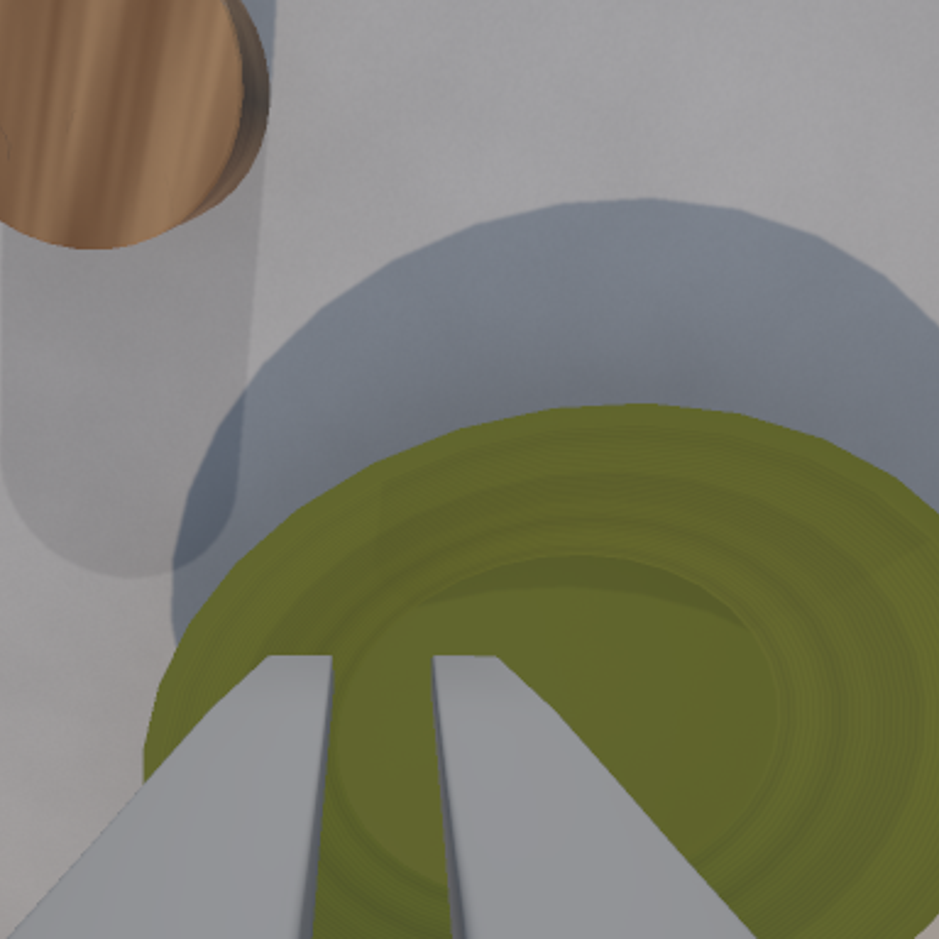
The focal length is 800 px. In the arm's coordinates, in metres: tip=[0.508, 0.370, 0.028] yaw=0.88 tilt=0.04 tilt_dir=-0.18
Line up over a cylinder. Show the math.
Cylinder: pixel (86, 108)
Going straight down, the gripper lands at: (377, 510)
Gap right in the picture ≈ -0.034 m
Gap up in the picture ≈ 0.057 m
Picture right, in the arm's axes = (cos(yaw), sin(yaw)) = (cos(0.88), sin(0.88)) = (0.637, 0.771)
Picture up, in the arm's axes = (-sin(yaw), cos(yaw)) = (-0.771, 0.637)
Move = gap right · picture right + gap up · picture up = -0.034 · (0.637, 0.771) + 0.057 · (-0.771, 0.637) = (-0.066, 0.010) m
New position = tip + move = (0.508, 0.370) + (-0.066, 0.010) = (0.442, 0.380) m
Length of the move = √((-0.066)² + 0.010²) = 0.067 m
Lined up before moving (within 0.02 m)? 0.067 ≥ 0.02, so no
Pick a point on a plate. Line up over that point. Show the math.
Plate: pixel (659, 637)
Going straight down, the gripper lands at: (377, 510)
Gap right in the picture ≈ 0.054 m
Gap up in the picture ≈ -0.034 m
Picture right, in the arm's axes = (cos(yaw), sin(yaw)) = (cos(0.88), sin(0.88)) = (0.637, 0.771)
Picture up, in the arm's axes = (-sin(yaw), cos(yaw)) = (-0.771, 0.637)
Move = gap right · picture right + gap up · picture up = 0.054 · (0.637, 0.771) + (-0.034) · (-0.771, 0.637) = (0.061, 0.020) m
New position = tip + move = (0.508, 0.370) + (0.061, 0.020) = (0.569, 0.390) m
Length of the move = √(0.061² + 0.020²) = 0.064 m
Lined up before moving (within 0.02 m)? 0.064 ≥ 0.02, so no
